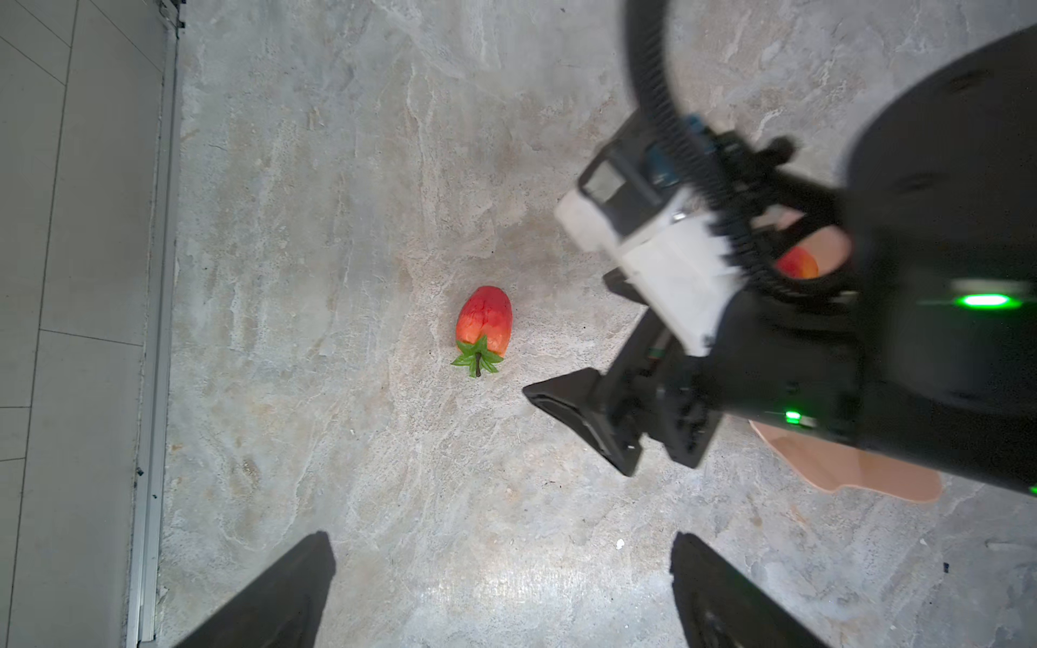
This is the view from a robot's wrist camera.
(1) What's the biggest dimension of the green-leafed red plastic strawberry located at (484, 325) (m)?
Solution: roughly 0.080 m
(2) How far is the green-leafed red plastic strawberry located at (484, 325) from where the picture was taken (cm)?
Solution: roughly 31.5 cm
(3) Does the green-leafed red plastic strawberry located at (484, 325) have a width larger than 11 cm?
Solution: no
